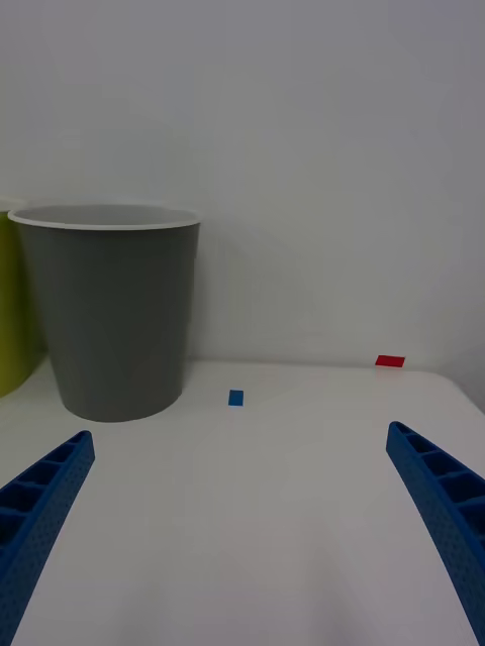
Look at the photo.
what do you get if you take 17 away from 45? 45 minus 17 is 28.
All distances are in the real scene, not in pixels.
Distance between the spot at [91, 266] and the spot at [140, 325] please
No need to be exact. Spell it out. Three inches.
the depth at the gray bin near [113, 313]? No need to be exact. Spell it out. Sixteen inches.
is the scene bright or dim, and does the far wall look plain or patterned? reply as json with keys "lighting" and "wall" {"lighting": "dim", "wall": "plain"}
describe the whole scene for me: a white surface sits against a plain pale wall, with two containers over on the left and a couple of small colored patches further right. blue gripper fingers come in from both sides, and nothing is held between them.
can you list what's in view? there's a gray container, part of a yellow-green one, a small blue square, a small red piece and two blue gripper fingers on or around a white surface.
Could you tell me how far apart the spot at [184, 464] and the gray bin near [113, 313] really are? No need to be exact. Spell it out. Seven inches.
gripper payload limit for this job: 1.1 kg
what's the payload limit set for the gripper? the gripper payload limit is 1.1 kg.
